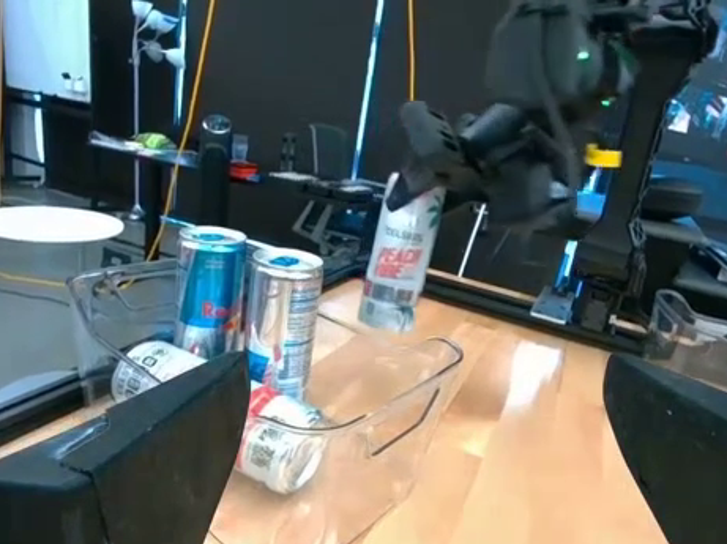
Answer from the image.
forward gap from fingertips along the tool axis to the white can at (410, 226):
37.0 cm.
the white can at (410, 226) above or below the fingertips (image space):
Above.
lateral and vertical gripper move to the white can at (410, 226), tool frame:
Right 2.9 cm / down 5.2 cm.
